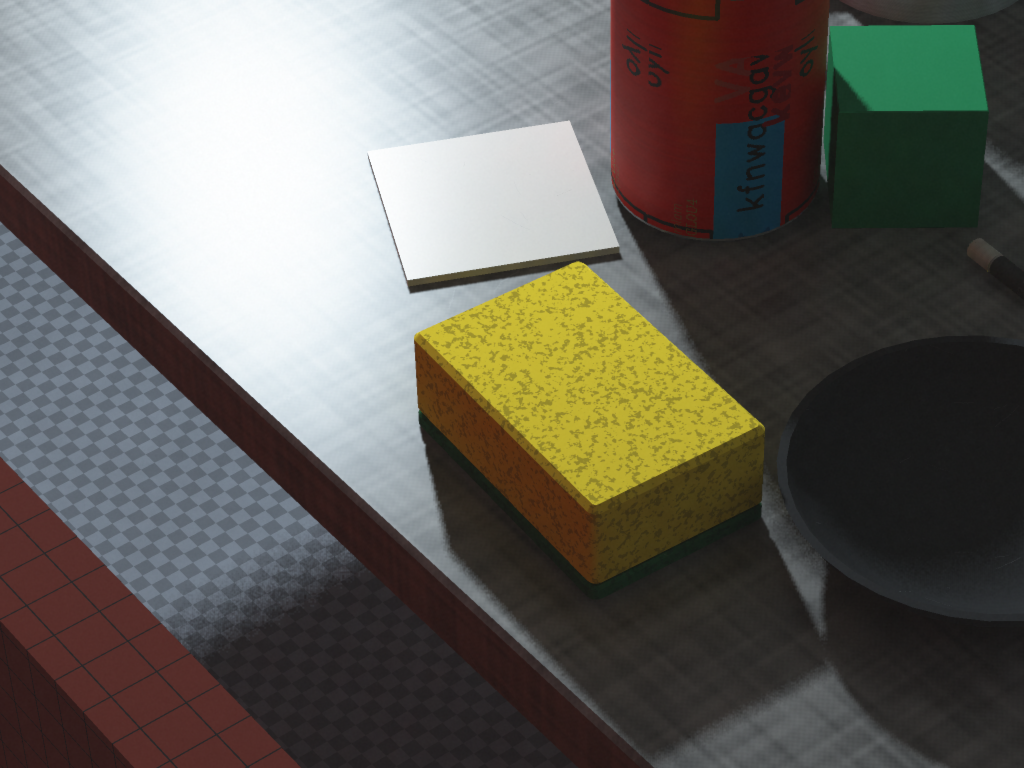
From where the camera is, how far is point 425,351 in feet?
3.218

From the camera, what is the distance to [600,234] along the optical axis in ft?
3.536

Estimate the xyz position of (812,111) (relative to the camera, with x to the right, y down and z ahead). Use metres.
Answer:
(0.103, -0.093, 1.056)

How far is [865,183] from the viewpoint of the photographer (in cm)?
106.8

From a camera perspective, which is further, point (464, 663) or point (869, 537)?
point (464, 663)

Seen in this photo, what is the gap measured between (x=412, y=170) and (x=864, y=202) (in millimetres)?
162

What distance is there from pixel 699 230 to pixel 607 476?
6.40 inches

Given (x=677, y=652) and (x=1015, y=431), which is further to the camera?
(x=1015, y=431)

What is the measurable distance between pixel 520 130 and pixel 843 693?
0.292 metres

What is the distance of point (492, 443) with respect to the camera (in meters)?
0.964

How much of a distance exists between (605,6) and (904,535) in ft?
1.010

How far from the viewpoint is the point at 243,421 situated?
1.033 m

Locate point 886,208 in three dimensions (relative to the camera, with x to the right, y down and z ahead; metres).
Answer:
(0.130, -0.061, 1.075)

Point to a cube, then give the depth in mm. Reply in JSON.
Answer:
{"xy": [904, 126], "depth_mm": 1051}

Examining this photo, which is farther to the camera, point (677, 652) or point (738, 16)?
point (738, 16)

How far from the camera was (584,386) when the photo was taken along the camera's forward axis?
3.162ft

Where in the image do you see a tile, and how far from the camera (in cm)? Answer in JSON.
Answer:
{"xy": [491, 203], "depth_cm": 109.2}

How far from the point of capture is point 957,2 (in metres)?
1.167

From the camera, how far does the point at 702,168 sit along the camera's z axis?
105.1 cm
